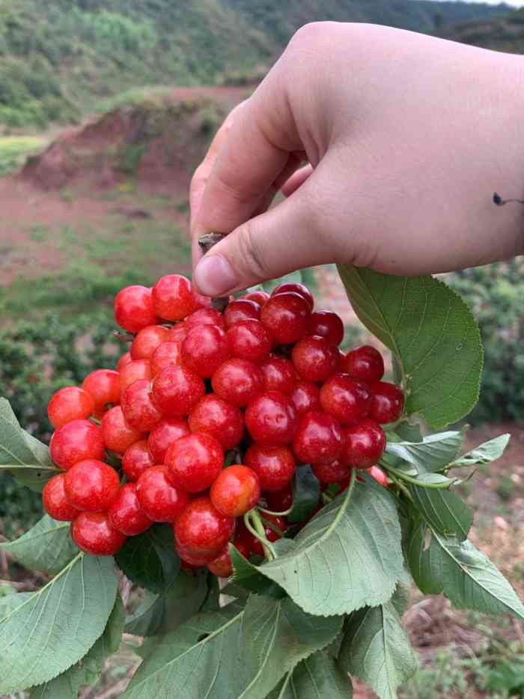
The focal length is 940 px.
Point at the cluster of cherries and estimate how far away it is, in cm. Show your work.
Position in the image: (213, 421)
Endpoints: (46, 487), (381, 358)
Span in the image = sqrt((381 - 46)**2 + (487 - 358)**2) = 359 px
Physical span ~ 10.8 cm
Depth = focal length * physical span / span in the image = 940 * 10.8 / 359 = 28.3 cm
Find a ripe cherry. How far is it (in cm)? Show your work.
Position in the image: (76, 443)
Endpoints: (51, 454), (102, 433)
Span in the image = sqrt((102 - 51)**2 + (454 - 433)**2) = 55 px
Physical span ~ 1.7 cm
Depth = focal length * physical span / span in the image = 940 * 1.7 / 55 = 29.1 cm
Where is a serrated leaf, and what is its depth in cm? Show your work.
Position in the image: (422, 339)
Endpoints: (346, 264), (470, 410)
Span in the image = sqrt((470 - 346)**2 + (410 - 264)**2) = 192 px
Physical span ~ 6.0 cm
Depth = focal length * physical span / span in the image = 940 * 6.0 / 192 = 29.4 cm
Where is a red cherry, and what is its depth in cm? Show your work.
Position in the image: (194, 461)
Endpoints: (176, 485), (213, 437)
Span in the image = sqrt((213 - 176)**2 + (485 - 437)**2) = 61 px
Physical span ~ 1.7 cm
Depth = focal length * physical span / span in the image = 940 * 1.7 / 61 = 26.2 cm
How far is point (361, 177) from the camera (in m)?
0.289
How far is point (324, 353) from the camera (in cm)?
28.7
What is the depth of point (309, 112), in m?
0.299
